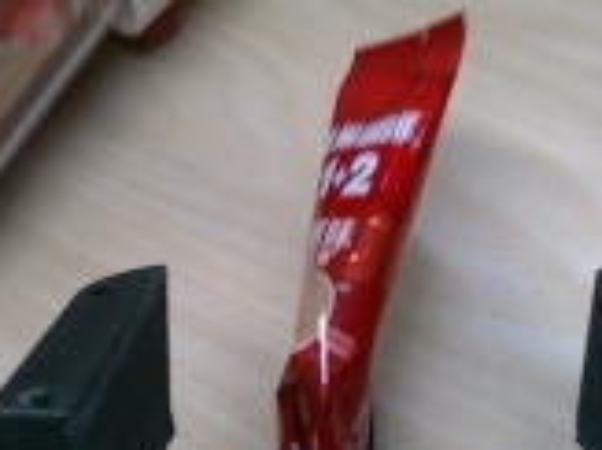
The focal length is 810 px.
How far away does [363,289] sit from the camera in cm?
9.6

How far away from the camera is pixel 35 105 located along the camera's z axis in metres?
0.149

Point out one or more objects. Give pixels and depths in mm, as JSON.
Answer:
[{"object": "loose sachet", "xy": [349, 359], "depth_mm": 94}]

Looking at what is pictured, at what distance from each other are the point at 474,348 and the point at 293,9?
0.092m

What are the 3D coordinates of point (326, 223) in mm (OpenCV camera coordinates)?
(3, 0, 103)

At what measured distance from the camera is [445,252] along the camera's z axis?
150mm

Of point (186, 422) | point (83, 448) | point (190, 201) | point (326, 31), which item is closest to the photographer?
point (83, 448)

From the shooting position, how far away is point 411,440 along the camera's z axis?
0.434ft

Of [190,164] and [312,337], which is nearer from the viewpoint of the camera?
[312,337]

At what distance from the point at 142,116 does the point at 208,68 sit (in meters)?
0.019

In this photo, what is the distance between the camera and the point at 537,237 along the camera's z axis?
0.491 ft

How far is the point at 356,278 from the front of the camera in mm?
96

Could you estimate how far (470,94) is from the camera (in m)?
0.169

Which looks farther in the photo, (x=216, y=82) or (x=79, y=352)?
(x=216, y=82)

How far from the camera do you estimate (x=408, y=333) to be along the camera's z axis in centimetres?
14.2

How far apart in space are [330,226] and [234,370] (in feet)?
0.165

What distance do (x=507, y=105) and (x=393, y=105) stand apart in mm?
66

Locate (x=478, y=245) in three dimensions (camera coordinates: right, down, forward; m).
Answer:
(0.033, 0.004, 0.150)
